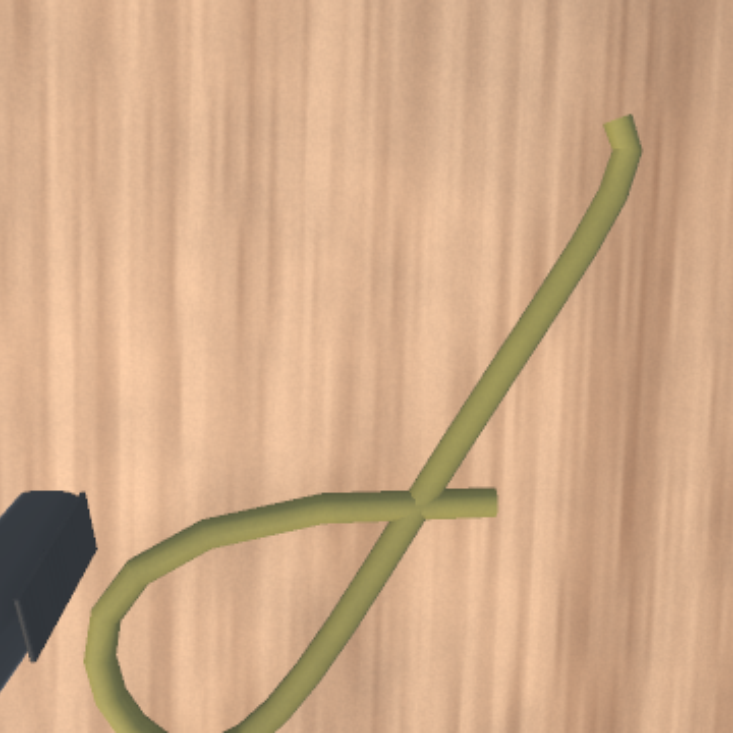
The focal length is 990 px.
- In the end effector's frame, what's the up/down move from the current aim to the spot at pixel [609, 172]?
- 1.8 cm up
- What two moves in the plane at right angles to the fingers would put the TCP in line with the spot at pixel [294, 668]?
(1) 3.7 cm to the left, 7.6 cm up
(2) 3.7 cm to the right, 7.6 cm down
(3) 3.7 cm to the right, 7.6 cm up
(4) 3.7 cm to the left, 7.6 cm down
- (4) 3.7 cm to the left, 7.6 cm down
- Side offset from my fingertips to the spot at pixel [609, 172]?
(1) 3.0 cm to the right
(2) 3.0 cm to the left
- (1) 3.0 cm to the right
- The spot at pixel [294, 668] is how far from the camera?
(1) 10.3 cm
(2) 21.1 cm
- (2) 21.1 cm
